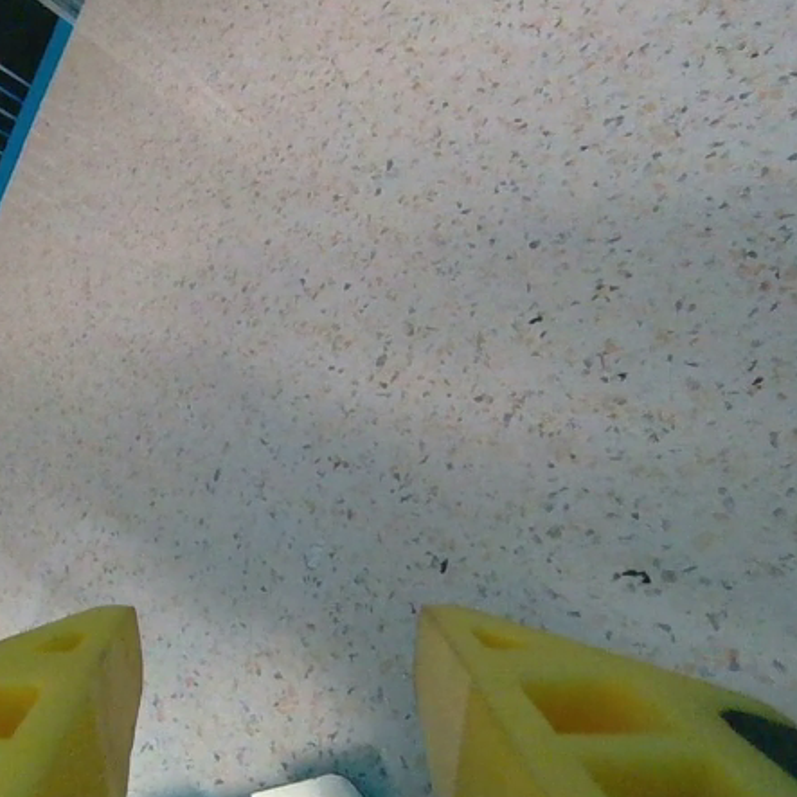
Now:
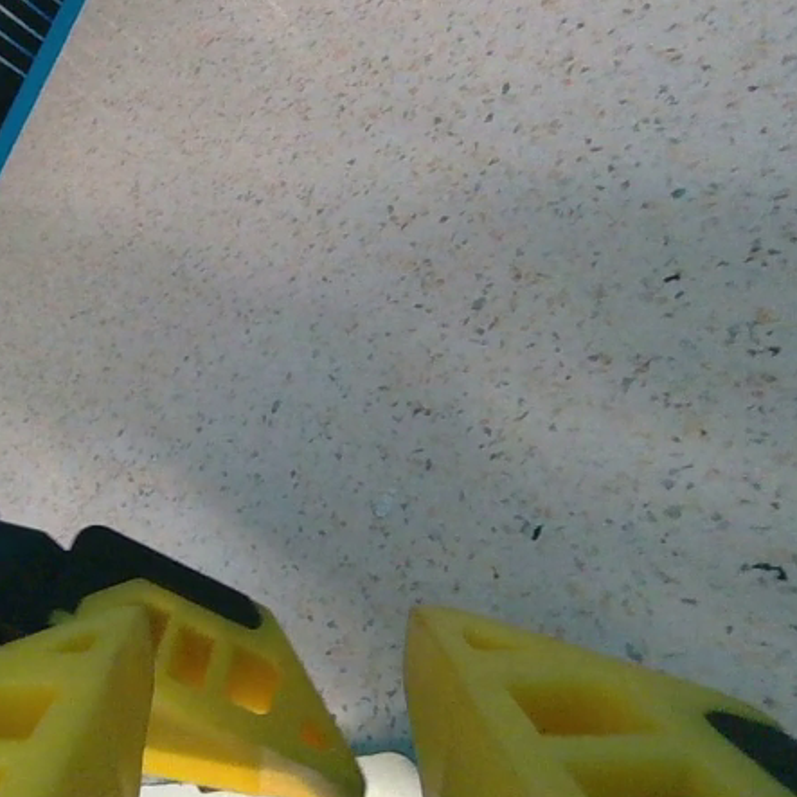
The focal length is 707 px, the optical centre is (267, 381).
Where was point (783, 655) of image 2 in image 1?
[653, 653]
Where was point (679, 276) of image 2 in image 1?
[541, 317]
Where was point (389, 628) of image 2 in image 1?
[327, 673]
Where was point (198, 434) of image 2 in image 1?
[152, 508]
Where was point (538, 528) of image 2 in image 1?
[445, 561]
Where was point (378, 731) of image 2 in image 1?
[324, 774]
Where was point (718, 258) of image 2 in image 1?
[571, 298]
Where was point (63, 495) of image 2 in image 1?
[36, 581]
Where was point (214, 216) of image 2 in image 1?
[155, 303]
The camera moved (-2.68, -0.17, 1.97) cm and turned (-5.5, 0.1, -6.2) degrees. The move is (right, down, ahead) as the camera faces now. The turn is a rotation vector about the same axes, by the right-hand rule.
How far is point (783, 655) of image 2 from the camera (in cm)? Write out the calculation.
Match in image 1: (653, 653)
Lens distortion: too large to triangulate
Estimated depth ≈ 14.8 cm
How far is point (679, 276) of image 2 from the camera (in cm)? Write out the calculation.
Match in image 1: (541, 317)
Lens distortion: small
Corrected for the turn = (541, 317) rotated by (5.5, -0.1, 6.2) degrees = (552, 278)
Parallax in x = 552 - 679 = -127 px
Pixels from centre = 552 - 267 = 285 px
Depth = (focal length · move right - pixels from centre · move ahead) / parallax = (707 · (-2.68) - 285 · 1.97) / (-127) = (-1894.76 - 561.45) / (-127) = -2456.21 / (-127) = 19.3 cm
